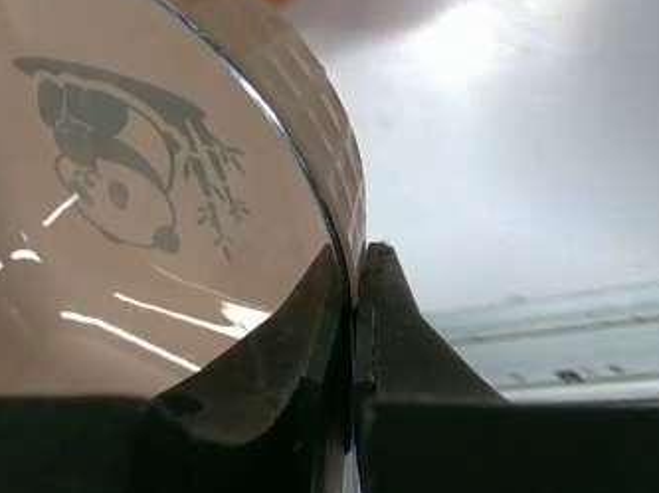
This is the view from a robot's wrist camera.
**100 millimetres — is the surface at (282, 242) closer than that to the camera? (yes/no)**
no

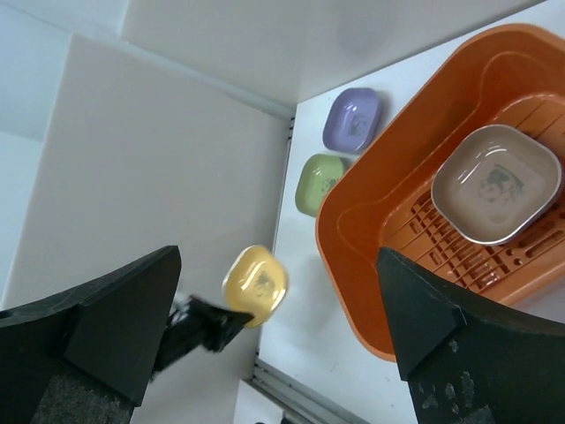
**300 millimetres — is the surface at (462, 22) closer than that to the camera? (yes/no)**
no

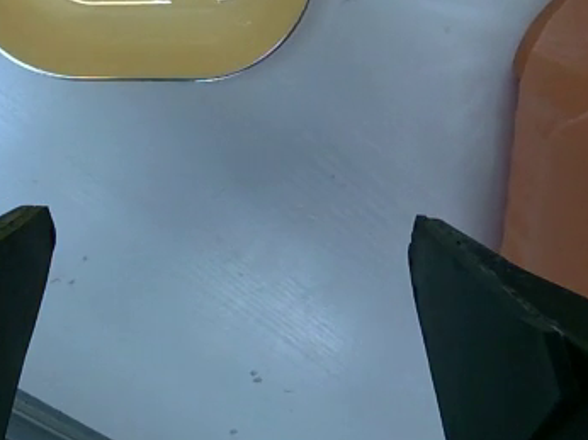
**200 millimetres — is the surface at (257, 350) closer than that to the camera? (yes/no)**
no

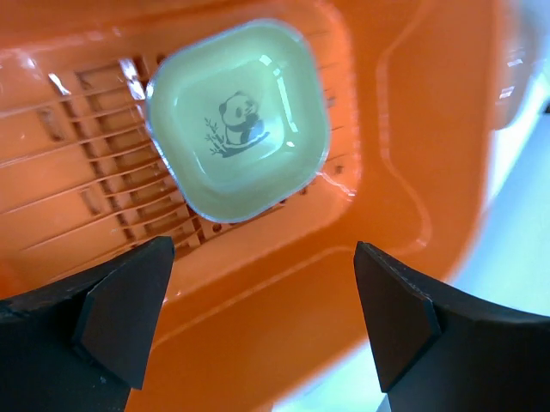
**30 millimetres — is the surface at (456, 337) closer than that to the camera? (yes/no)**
no

